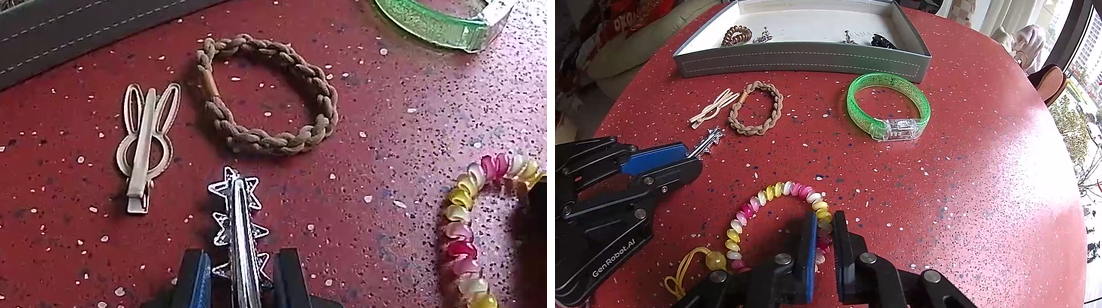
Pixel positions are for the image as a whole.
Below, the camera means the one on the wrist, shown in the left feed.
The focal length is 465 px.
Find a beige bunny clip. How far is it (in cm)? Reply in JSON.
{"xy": [148, 149], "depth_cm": 15.3}
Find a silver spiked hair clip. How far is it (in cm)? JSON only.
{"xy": [239, 244], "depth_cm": 13.0}
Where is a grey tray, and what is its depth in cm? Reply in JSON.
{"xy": [113, 11], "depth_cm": 17.6}
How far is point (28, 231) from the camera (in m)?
0.138
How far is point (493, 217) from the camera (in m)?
0.143
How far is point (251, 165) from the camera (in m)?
0.154
